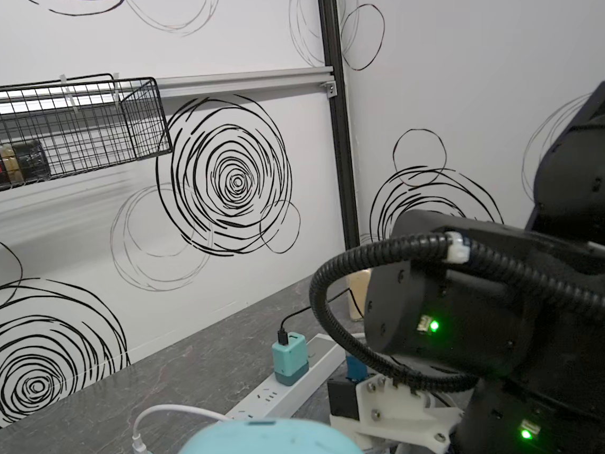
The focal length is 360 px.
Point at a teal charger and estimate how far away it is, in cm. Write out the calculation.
Position in the image: (289, 354)
Opposite edges: (288, 334), (293, 383)
Apparent size = √((293 − 288)² + (383 − 334)²) = 49 px
Actual size ≈ 5.5 cm
Distance = focal length × actual size ÷ apparent size = 360 × 5.5 ÷ 49 = 40.4 cm
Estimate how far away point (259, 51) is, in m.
0.747
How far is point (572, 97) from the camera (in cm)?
54.0
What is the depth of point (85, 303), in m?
0.617
